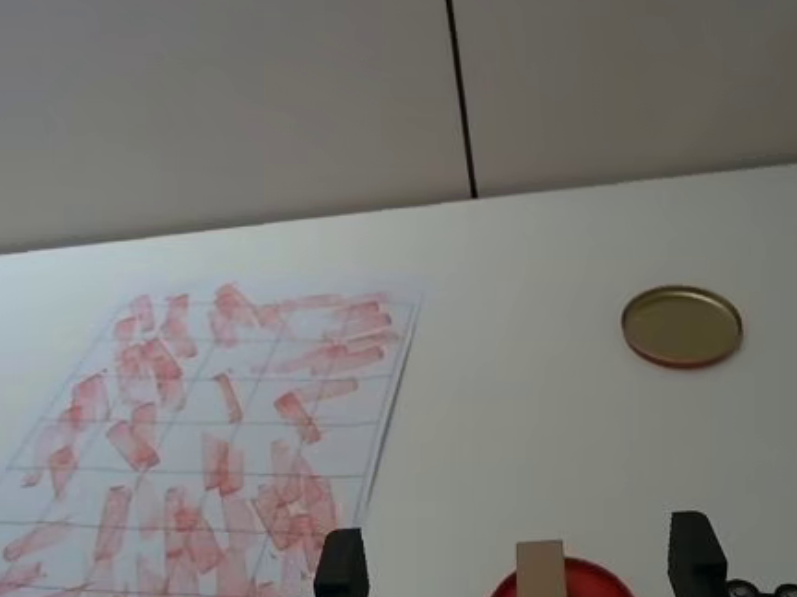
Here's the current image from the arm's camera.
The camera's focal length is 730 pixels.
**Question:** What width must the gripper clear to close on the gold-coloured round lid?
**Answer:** 2.5 in

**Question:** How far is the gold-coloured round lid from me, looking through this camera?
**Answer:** 15.8 in

